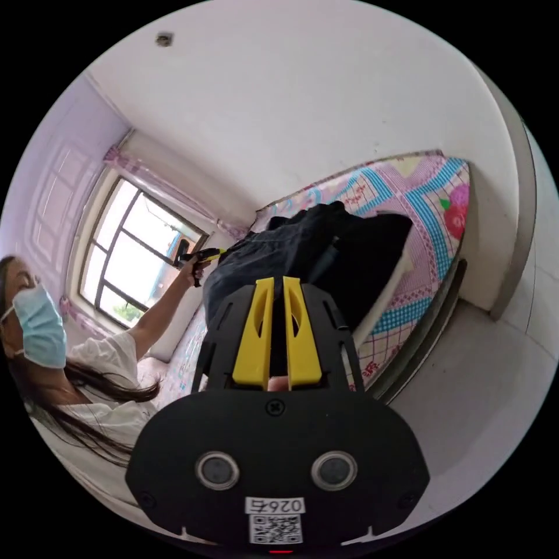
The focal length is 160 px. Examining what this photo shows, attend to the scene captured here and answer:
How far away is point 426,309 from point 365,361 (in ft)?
0.479

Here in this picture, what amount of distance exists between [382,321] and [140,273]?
3.105 metres

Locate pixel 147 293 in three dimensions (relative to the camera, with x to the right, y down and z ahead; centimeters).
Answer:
(-225.6, 17.2, 225.1)

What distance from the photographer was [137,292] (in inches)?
85.35

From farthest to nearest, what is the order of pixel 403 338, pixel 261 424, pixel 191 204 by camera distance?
pixel 191 204 → pixel 403 338 → pixel 261 424

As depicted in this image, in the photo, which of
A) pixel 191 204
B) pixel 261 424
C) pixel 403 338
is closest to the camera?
pixel 261 424

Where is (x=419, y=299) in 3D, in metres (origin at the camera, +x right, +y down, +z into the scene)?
(0.248, 0.027, 0.229)

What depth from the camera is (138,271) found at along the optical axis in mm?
2090

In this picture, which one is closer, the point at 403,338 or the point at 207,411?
the point at 207,411

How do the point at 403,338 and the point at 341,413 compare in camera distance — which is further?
the point at 403,338

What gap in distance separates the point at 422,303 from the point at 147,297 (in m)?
3.260

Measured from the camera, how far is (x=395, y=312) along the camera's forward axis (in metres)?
0.240

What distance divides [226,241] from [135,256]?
153.7 centimetres

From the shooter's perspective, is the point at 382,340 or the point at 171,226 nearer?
the point at 382,340

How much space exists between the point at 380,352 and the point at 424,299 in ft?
0.409

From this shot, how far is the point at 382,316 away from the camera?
0.244 metres

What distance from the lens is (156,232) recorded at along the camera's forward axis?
2037 millimetres

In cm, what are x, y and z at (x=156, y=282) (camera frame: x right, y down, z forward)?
(-204.8, -1.5, 227.5)

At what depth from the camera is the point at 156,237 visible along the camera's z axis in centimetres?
206.3

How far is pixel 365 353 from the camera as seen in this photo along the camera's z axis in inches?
9.72

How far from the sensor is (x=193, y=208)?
1888 millimetres

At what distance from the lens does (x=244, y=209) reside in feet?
7.384

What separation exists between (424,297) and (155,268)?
9.932 feet
